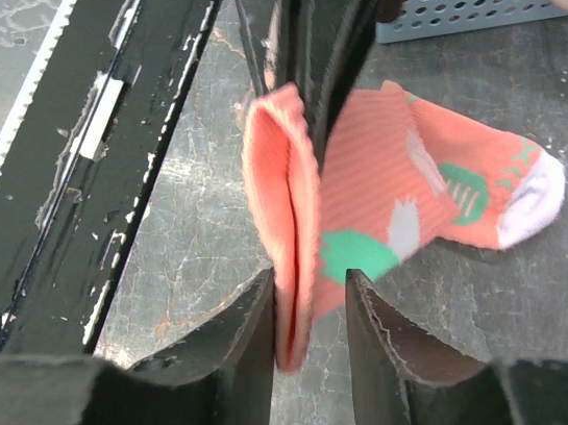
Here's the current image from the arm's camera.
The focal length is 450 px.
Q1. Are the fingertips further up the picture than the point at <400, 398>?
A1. Yes.

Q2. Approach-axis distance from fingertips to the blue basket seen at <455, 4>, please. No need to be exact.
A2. ~25 centimetres.

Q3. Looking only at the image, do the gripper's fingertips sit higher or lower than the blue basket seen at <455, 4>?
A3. Lower.

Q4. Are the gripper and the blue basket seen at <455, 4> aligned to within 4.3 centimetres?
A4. No.

